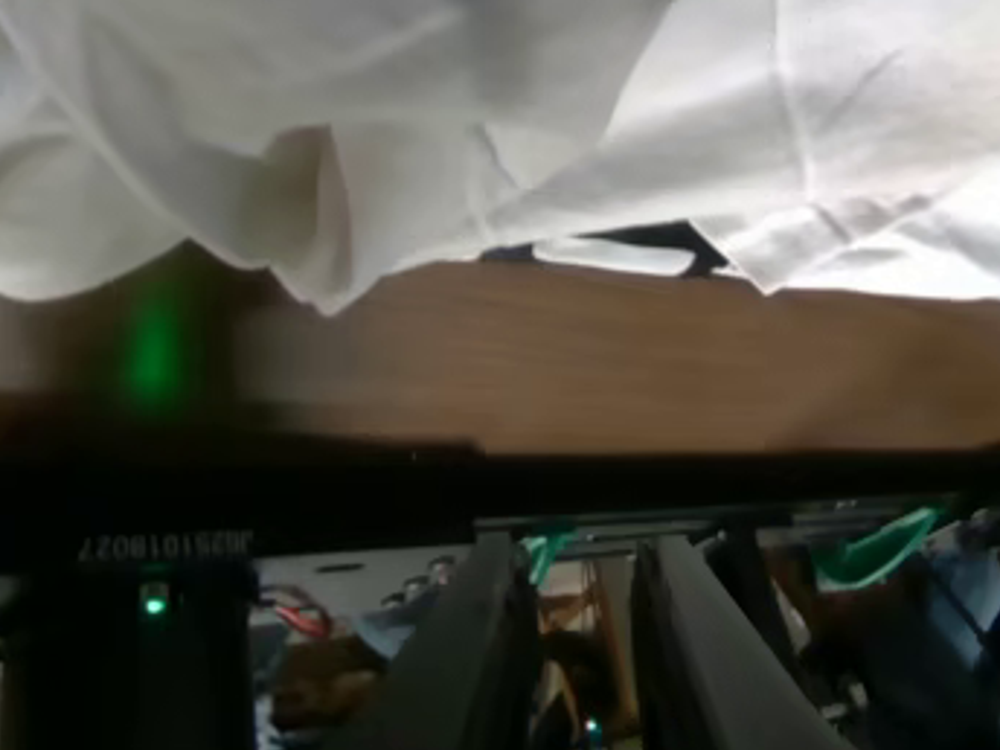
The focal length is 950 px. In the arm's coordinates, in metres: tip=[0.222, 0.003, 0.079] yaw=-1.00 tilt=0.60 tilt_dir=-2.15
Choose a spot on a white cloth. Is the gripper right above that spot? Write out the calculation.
White cloth: at (361, 1)
Spot straight below the gripper: (468, 167)
Offset right in the picture ≈ -0.008 m
Offset up in the picture ≈ 0.035 m
Picture right, in the arm's axes = (cos(yaw), sin(yaw)) = (cos(-1.00), sin(-1.00)) = (0.540, -0.841)
Picture up, in the arm's axes = (-sin(yaw), cos(yaw)) = (0.841, 0.540)
Move = offset right × picture right + offset up × picture up = -0.008 × (0.540, -0.841) + 0.035 × (0.841, 0.540) = (0.025, 0.026) m
Goal = tip + move = (0.222, 0.003) + (0.025, 0.026) = (0.247, 0.029) m
Distance to move = √(0.025² + 0.026²) = 0.036 m
Lined up (within 0.02 m)? 0.036 ≥ 0.02, so no
